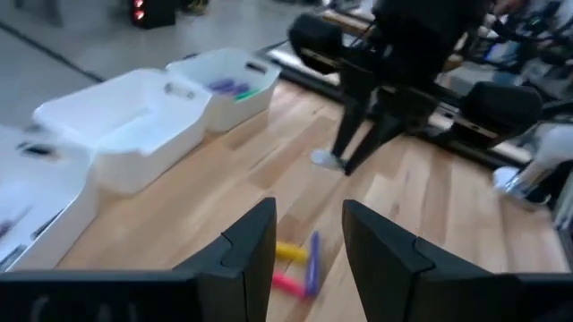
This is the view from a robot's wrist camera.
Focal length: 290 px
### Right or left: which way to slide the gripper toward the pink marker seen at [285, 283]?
left

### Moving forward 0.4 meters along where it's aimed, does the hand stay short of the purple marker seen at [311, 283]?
no

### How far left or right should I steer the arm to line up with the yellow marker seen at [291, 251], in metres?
left: 0.007 meters

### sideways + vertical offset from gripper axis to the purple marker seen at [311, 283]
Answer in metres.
right: 0.015 meters, then down: 0.185 meters

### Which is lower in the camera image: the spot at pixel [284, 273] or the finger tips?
the spot at pixel [284, 273]

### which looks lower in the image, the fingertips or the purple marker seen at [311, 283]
the purple marker seen at [311, 283]

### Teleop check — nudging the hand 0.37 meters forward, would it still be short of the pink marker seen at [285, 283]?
no

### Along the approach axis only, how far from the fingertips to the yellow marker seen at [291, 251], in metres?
0.197 meters

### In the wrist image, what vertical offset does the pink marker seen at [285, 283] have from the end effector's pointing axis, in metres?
down: 0.179 meters

